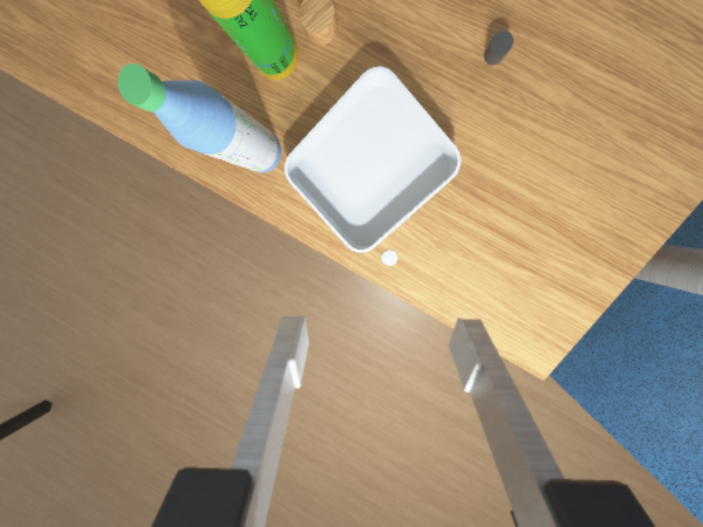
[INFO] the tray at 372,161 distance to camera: 39 cm
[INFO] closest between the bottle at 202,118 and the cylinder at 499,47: the bottle
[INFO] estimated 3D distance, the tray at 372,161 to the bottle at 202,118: 23 cm
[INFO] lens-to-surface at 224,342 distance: 129 cm
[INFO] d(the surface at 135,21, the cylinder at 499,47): 54 cm
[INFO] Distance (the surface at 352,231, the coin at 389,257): 7 cm
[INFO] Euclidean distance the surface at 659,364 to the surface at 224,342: 146 cm
